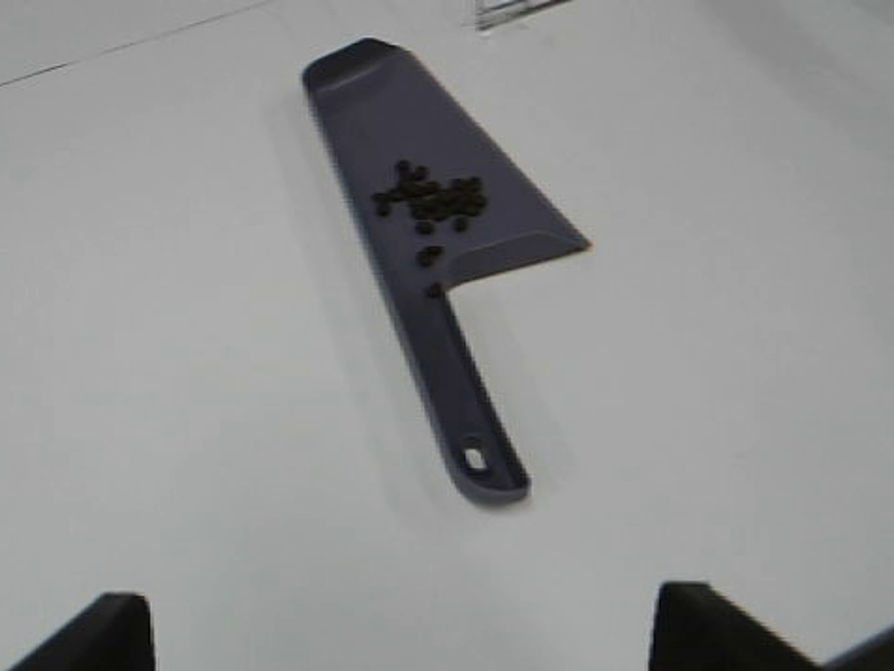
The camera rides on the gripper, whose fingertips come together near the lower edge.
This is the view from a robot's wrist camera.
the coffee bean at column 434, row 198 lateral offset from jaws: right by 2.7 cm
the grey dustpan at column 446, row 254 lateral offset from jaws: right by 3.2 cm
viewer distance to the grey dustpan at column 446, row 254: 49.2 cm
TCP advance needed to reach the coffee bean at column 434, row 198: 41.5 cm
